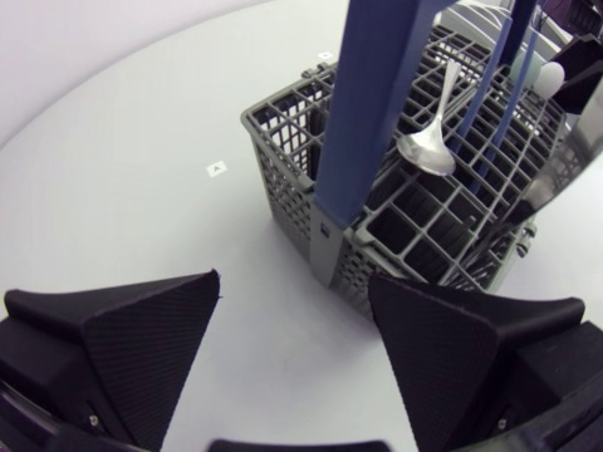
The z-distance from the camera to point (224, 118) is 11.8 inches.
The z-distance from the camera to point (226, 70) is 13.5 inches.
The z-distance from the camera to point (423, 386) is 2.5 inches.
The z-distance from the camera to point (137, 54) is 15.3 inches.
